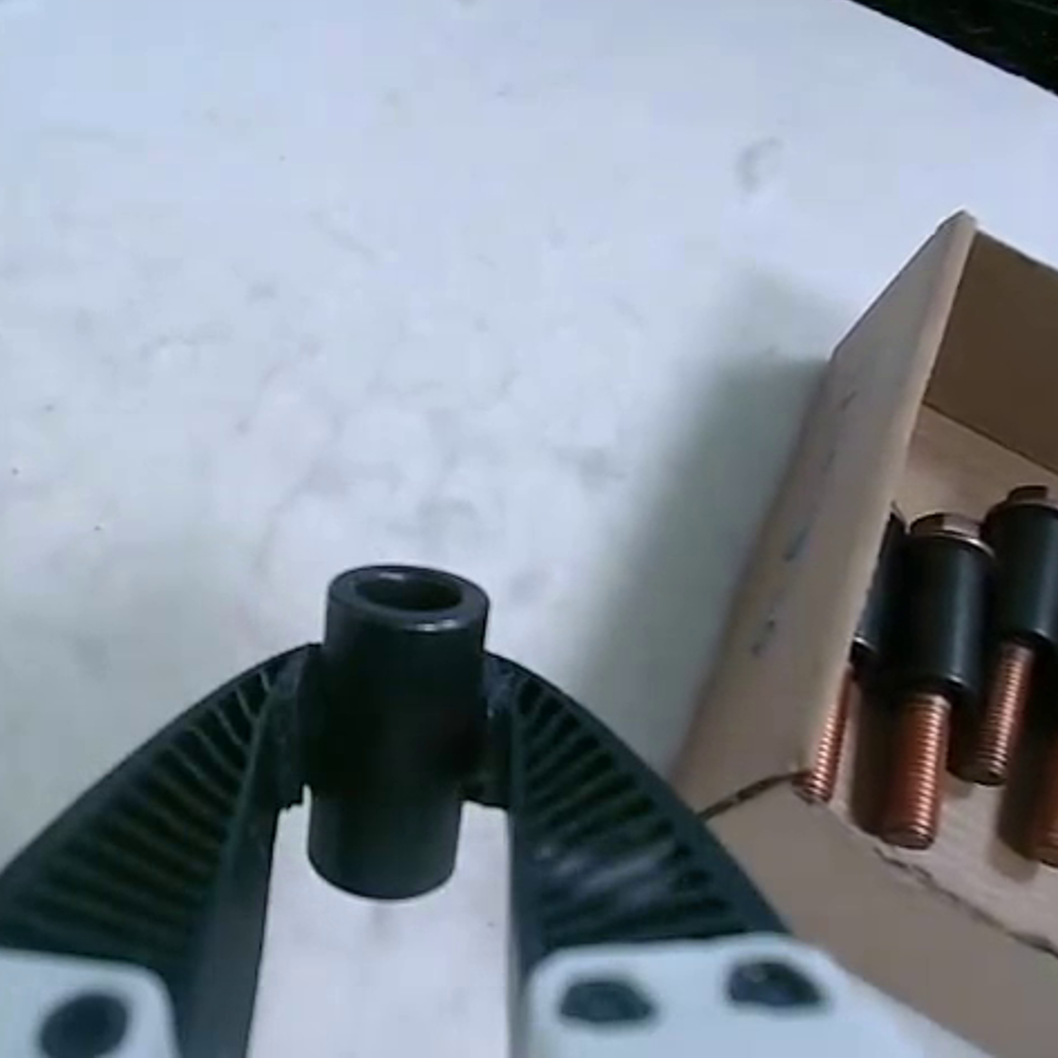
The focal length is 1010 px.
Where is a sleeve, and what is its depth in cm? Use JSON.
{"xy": [399, 757], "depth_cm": 12.1}
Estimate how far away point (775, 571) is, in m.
0.208
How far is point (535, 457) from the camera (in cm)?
23.1
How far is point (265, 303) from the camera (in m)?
0.238
